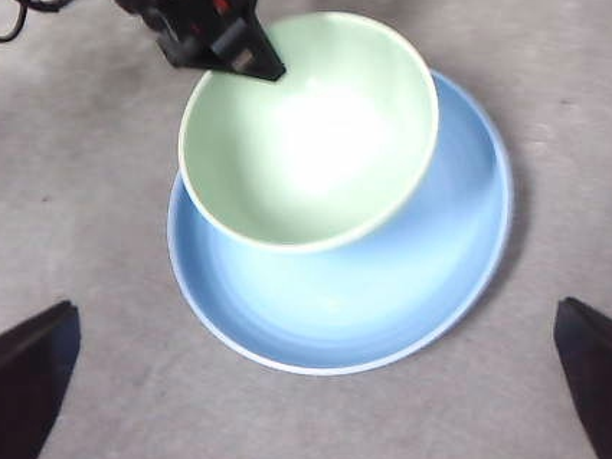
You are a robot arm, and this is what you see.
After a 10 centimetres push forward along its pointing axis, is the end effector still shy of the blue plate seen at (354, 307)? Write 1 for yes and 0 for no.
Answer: 1
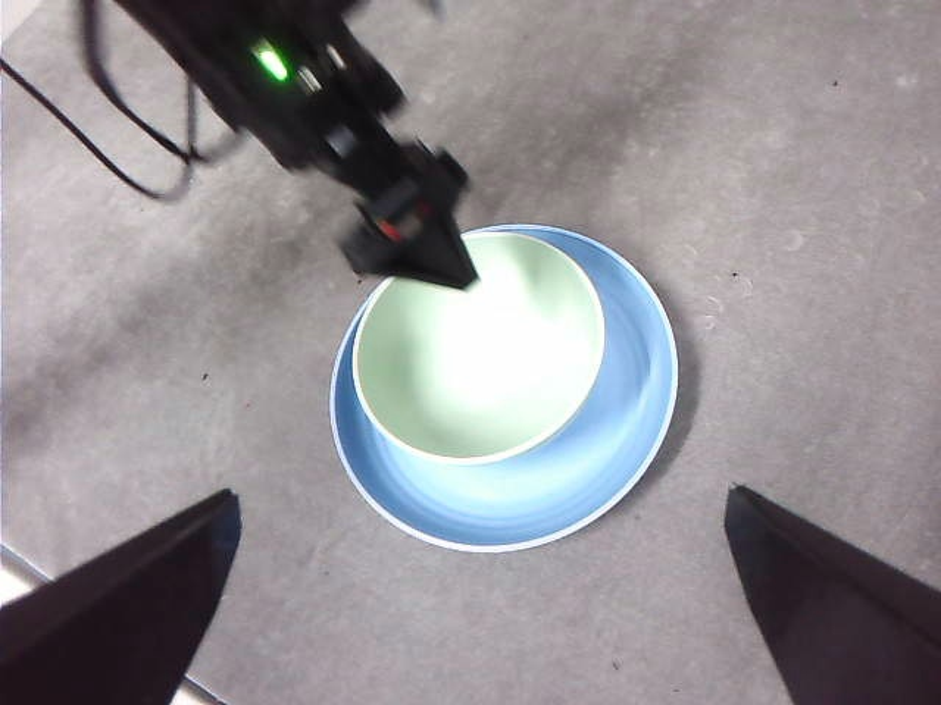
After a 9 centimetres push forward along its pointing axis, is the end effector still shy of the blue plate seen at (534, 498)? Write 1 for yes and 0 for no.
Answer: 1
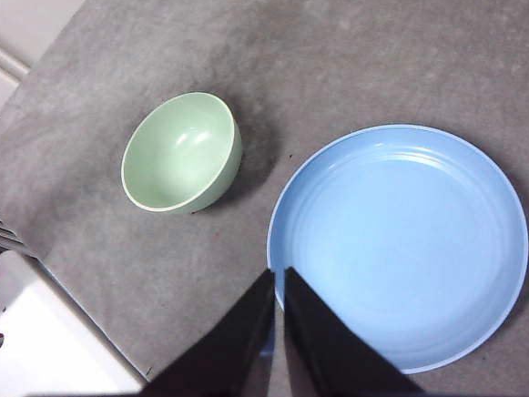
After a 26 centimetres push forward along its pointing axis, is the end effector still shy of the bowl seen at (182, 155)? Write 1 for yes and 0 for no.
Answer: 1
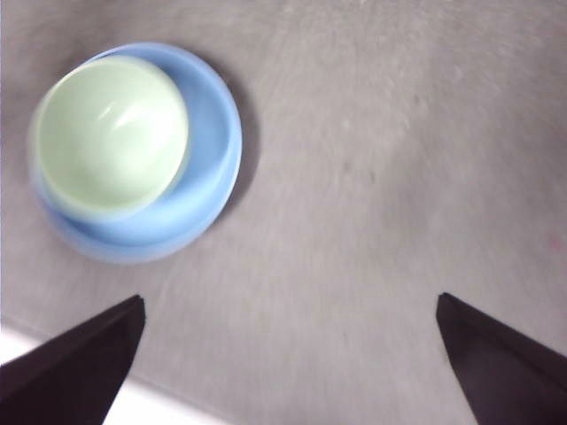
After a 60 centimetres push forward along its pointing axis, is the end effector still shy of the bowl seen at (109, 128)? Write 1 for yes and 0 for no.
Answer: 0
